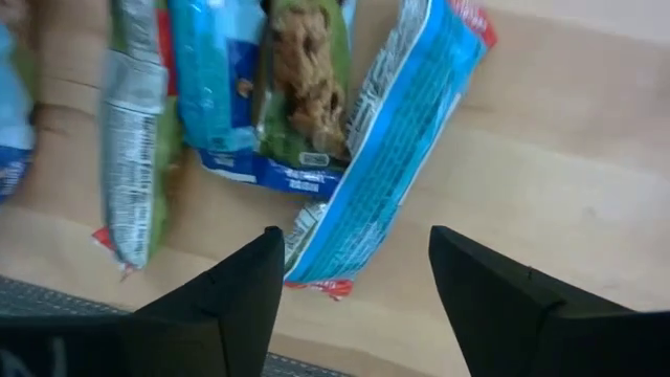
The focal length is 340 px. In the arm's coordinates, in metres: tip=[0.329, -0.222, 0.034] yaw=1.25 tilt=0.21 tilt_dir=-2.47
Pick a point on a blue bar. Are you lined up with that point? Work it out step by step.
Blue bar: at (383, 157)
Spot straight below the gripper: (370, 223)
Offset right in the picture ≈ 0.004 m
Offset up in the picture ≈ 0.025 m
Picture right, in the arm's axes = (cos(yaw), sin(yaw)) = (cos(1.25), sin(1.25)) = (0.315, 0.949)
Picture up, in the arm's axes = (-sin(yaw), cos(yaw)) = (-0.949, 0.315)
Move = offset right × picture right + offset up × picture up = 0.004 × (0.315, 0.949) + 0.025 × (-0.949, 0.315) = (-0.022, 0.012) m
Goal = tip + move = (0.329, -0.222) + (-0.022, 0.012) = (0.307, -0.210) m
Length of the move = √((-0.022)² + 0.012²) = 0.025 m
Lined up (within 0.02 m)? 0.025 ≥ 0.02, so no
